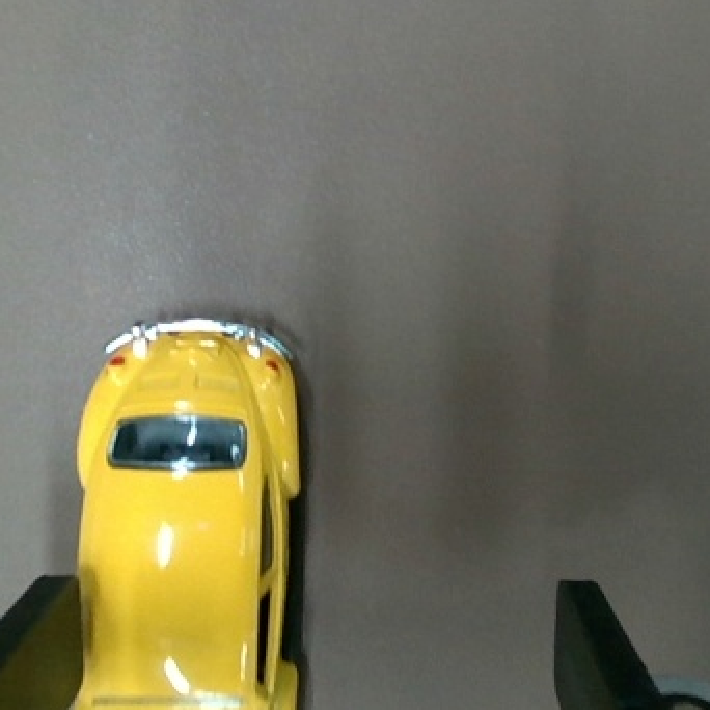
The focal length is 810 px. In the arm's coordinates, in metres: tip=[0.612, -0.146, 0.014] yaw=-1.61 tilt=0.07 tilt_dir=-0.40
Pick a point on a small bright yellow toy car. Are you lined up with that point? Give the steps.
Small bright yellow toy car: at (187, 430)
Spot straight below the gripper: (325, 558)
Error right in the image ≈ -0.024 m
Error up in the image ≈ 0.036 m
Image right, in the arm's axes = (cos(yaw), sin(yaw)) = (cos(-1.61), sin(-1.61)) = (-0.039, -0.999)
Image up, in the arm's axes = (-sin(yaw), cos(yaw)) = (0.999, -0.039)
Move = error right × image right + error up × image up = -0.024 × (-0.039, -0.999) + 0.036 × (0.999, -0.039) = (0.037, 0.023) m
New position = tip + move = (0.612, -0.146) + (0.037, 0.023) = (0.649, -0.123) m
Length of the move = √(0.037² + 0.023²) = 0.044 m
Lined up (within 0.02 m)? 0.044 ≥ 0.02, so no
